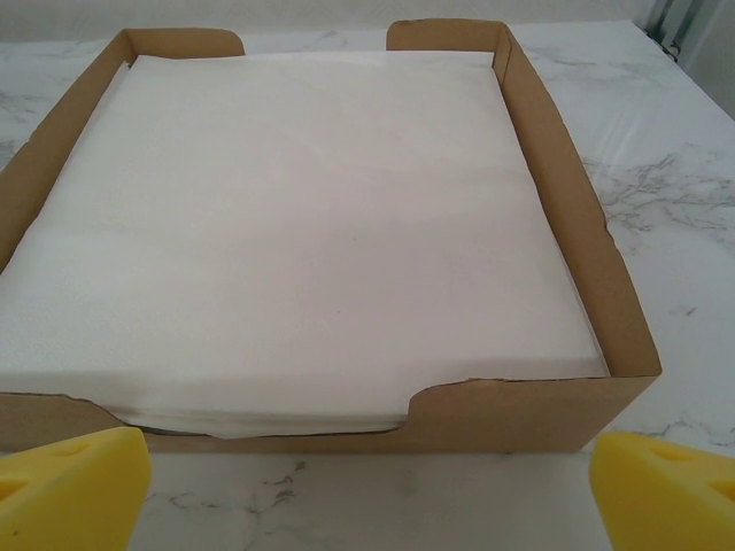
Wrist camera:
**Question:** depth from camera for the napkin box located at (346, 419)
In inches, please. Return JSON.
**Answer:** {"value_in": 5.2}

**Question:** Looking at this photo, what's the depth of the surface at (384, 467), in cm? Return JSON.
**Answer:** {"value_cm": 15.3}

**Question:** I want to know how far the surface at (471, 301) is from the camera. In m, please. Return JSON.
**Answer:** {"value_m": 0.149}

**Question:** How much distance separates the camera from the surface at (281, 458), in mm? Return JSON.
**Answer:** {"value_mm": 155}

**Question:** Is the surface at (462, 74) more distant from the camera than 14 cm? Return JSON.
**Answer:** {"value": true}

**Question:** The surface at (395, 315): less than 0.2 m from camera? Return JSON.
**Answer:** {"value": true}

